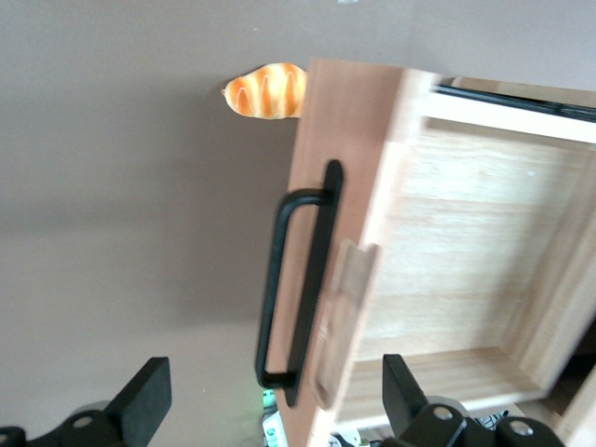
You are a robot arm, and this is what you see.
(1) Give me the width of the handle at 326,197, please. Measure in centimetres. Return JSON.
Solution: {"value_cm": 3.6}
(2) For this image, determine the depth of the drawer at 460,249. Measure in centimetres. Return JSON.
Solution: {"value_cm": 36.0}
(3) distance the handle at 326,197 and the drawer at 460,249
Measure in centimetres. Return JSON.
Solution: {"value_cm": 20.3}
